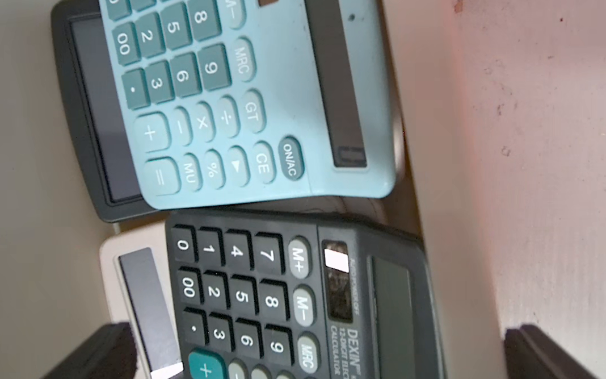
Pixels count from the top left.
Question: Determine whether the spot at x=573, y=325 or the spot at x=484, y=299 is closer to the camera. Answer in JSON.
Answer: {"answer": "spot at x=484, y=299"}

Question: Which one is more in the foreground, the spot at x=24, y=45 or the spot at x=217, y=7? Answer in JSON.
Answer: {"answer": "spot at x=217, y=7"}

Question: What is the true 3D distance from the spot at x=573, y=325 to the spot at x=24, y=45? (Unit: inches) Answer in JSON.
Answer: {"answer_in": 12.8}

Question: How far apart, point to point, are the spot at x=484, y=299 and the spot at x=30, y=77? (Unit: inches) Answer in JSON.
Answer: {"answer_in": 8.9}

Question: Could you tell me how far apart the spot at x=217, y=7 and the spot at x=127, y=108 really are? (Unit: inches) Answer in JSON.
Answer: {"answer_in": 2.9}

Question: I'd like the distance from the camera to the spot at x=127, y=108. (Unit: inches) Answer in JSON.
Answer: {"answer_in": 7.8}

